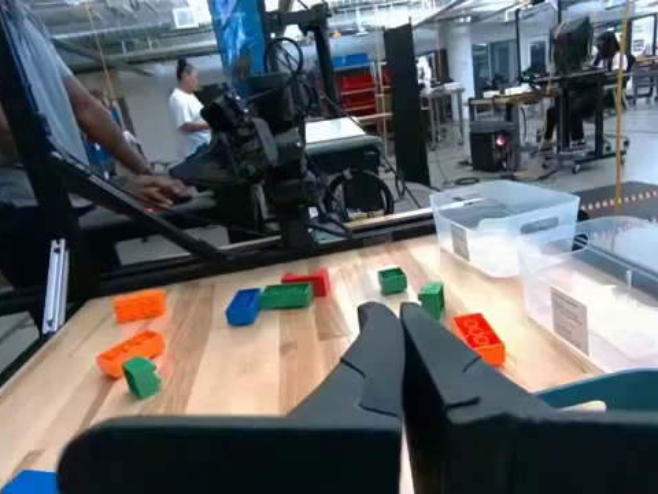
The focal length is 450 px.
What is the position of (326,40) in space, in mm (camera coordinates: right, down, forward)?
(-5, -698, 1519)

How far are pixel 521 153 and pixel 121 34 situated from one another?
4.254 m

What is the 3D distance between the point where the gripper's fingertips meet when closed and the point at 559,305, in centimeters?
34.8

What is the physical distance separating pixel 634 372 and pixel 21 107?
0.786 metres

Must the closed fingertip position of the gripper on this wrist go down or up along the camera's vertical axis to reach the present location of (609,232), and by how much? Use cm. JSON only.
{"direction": "up", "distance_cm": 3.7}

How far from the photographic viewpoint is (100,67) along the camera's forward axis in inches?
176.63

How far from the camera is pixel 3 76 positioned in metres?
0.643

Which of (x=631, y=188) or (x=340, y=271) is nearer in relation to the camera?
(x=340, y=271)

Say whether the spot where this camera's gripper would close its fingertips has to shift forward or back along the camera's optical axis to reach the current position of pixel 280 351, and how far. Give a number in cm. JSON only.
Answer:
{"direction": "forward", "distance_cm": 37.7}

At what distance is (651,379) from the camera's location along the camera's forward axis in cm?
23.3

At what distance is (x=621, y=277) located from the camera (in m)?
0.494

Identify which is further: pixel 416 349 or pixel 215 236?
pixel 215 236

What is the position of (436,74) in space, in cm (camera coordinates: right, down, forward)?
(120.3, -191.7, 494.7)

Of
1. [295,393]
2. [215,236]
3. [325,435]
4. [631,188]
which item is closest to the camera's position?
[325,435]

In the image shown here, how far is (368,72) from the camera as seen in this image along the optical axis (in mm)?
4725

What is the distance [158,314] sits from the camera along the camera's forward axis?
0.637m

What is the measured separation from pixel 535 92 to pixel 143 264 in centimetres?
446.2

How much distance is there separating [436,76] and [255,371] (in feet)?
16.711

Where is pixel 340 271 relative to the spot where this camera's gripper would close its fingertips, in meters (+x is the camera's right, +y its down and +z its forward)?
(0.003, 0.017, 0.580)

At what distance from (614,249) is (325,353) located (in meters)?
0.360

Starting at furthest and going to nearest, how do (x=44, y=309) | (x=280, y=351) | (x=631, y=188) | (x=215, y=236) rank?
(x=631, y=188) → (x=215, y=236) → (x=44, y=309) → (x=280, y=351)

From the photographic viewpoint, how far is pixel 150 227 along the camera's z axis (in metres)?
0.733

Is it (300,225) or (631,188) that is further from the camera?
(631,188)

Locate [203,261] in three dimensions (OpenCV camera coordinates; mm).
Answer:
(-213, 25, 773)

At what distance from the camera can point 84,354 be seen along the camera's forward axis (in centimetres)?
56.2

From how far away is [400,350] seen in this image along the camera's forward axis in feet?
0.271

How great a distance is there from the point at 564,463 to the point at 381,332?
0.052m
